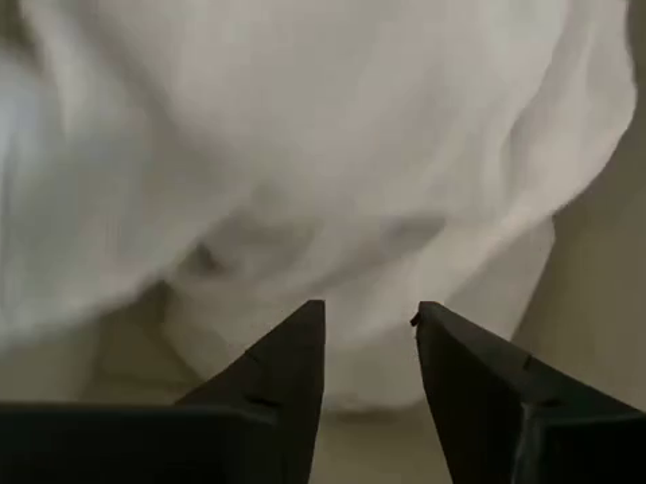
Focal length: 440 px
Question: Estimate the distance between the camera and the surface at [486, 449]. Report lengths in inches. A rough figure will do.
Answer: About 3 inches.

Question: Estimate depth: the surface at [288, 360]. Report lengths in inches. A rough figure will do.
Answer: Its depth is about 3 inches.

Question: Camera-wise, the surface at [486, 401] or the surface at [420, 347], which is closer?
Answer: It looks like the surface at [486, 401] is nearer.

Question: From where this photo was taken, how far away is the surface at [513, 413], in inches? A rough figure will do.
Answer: It's roughly 2 inches from the lens.

